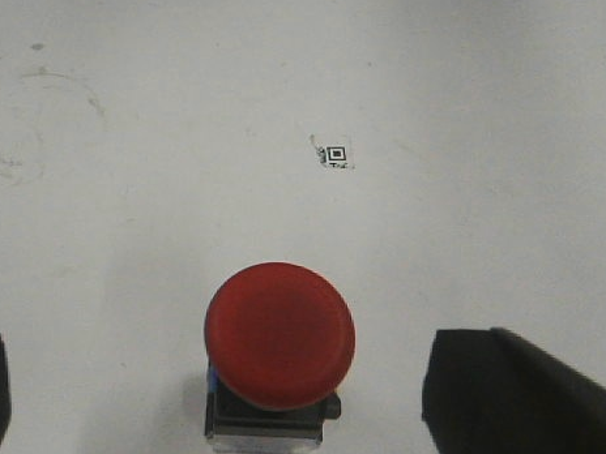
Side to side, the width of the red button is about 0.038 metres.
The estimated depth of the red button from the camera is 0.164 metres.
